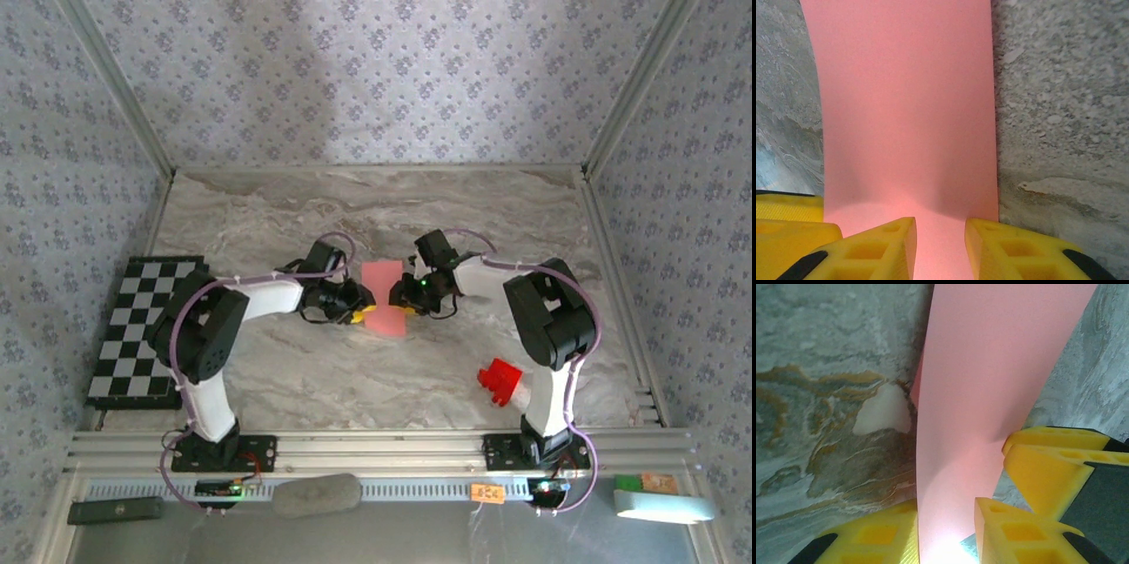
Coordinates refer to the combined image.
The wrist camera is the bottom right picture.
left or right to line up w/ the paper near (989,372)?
Looks like right.

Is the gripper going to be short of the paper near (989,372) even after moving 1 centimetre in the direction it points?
Yes

